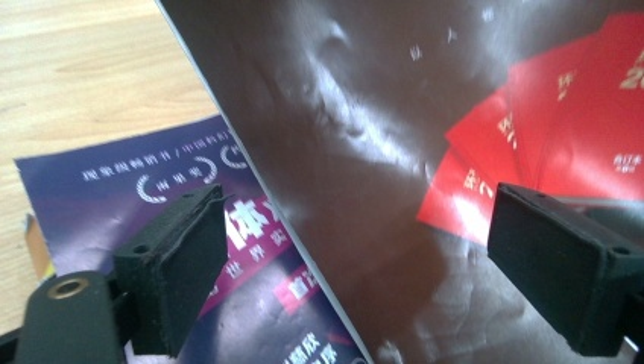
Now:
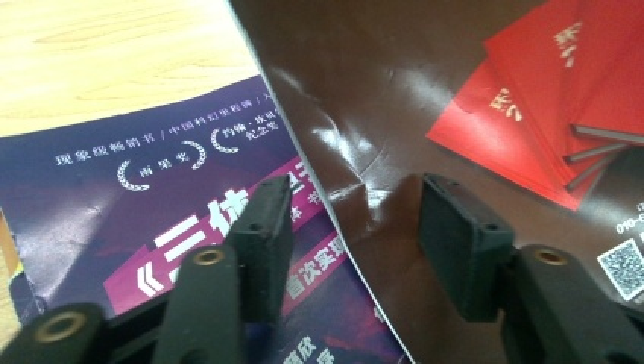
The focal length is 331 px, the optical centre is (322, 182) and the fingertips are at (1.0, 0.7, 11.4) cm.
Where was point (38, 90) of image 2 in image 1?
[60, 114]
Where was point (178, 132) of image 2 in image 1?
[191, 150]
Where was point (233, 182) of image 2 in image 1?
[240, 195]
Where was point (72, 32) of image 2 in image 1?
[90, 61]
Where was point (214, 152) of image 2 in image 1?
[224, 167]
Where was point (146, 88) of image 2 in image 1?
[158, 111]
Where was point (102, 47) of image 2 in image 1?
[118, 74]
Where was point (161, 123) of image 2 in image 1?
[176, 142]
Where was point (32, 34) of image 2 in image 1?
[55, 63]
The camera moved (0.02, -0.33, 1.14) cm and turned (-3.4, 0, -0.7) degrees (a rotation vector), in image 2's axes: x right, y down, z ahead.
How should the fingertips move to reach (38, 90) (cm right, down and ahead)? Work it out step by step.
Same point in image 1: (60, 114)
Lens distortion: small
With the camera's turn undone = (60, 114) rotated by (3.4, 0, 0.7) degrees = (57, 90)
Disparity in x = 57 - 38 = 19 px
Pixels from centre = 57 - 322 = -265 px
Depth = (focal length * move right - pixels from centre * move ahead) / disparity = (331 * 0.02 - (-265) * 1.14) / 19 = (6.62 - (-302.1)) / 19 = 308.72 / 19 = 16.2 cm
Right of the camera = (x - centre x) * depth / focal length = (38 - 322) * 16.2 / 331 = -13.9 cm
Down from the camera = (y - centre y) * depth / focal length = (90 - 182) * 16.2 / 331 = -4.5 cm
From the fingertips = (right, down, depth) - fingertips = (-13.9, -4.5, 16.2) - (1.0, 0.7, 11.4) = (-14.9, -5.2, 4.8) cm
Would the fingertips close on that exact spot? no
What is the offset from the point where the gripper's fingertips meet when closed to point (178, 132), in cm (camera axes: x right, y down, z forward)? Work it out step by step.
Same point in image 1: (191, 150)
Lens distortion: small
With the camera's turn undone = (191, 150) rotated by (3.4, 0, 0.7) degrees = (191, 128)
Disparity in x = 191 - 178 = 13 px
Pixels from centre = 191 - 322 = -131 px
Depth = (focal length * move right - pixels from centre * move ahead) / disparity = (331 * 0.02 - (-131) * 1.14) / 13 = (6.62 - (-149.34)) / 13 = 155.96 / 13 = 12.0 cm
Right of the camera = (x - centre x) * depth / focal length = (178 - 322) * 12.0 / 331 = -5.2 cm
Down from the camera = (y - centre y) * depth / focal length = (132 - 182) * 12.0 / 331 = -1.8 cm
From the fingertips = (right, down, depth) - fingertips = (-5.2, -1.8, 12.0) - (1.0, 0.7, 11.4) = (-6.2, -2.5, 0.6) cm
Would the fingertips close on that exact spot? no
